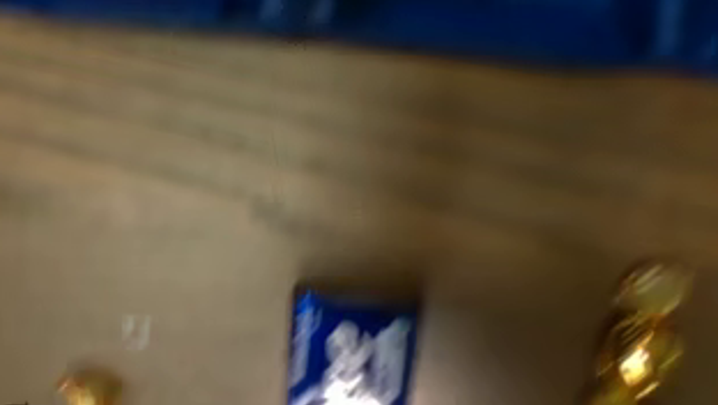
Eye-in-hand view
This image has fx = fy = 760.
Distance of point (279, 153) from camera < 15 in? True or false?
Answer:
True
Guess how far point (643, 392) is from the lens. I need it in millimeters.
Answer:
It's about 230 mm away.
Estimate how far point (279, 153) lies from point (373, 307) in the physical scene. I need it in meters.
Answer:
My estimate is 0.06 m.
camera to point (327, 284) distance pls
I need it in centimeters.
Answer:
24 cm, roughly.
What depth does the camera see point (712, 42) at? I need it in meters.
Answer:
About 0.20 m.
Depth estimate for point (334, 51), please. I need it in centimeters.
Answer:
23 cm from the camera.
